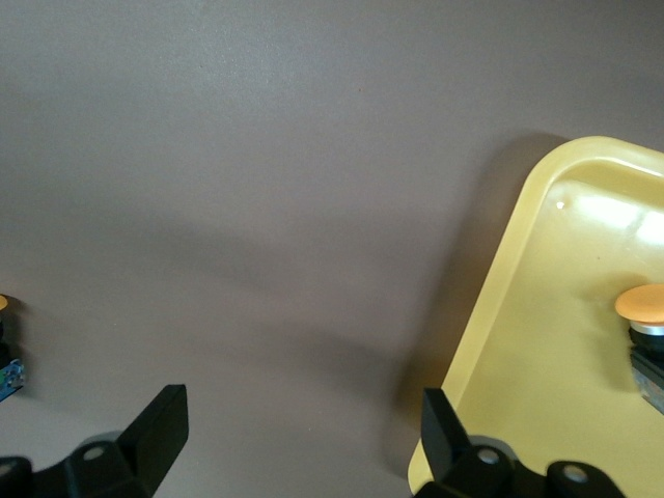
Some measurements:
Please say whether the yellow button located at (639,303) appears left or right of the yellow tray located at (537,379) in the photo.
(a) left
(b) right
(b)
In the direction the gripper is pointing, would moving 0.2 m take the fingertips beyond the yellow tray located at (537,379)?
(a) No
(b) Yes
(b)
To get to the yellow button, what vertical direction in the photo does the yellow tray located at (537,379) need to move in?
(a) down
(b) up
(b)
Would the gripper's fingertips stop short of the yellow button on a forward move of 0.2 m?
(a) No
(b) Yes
(a)
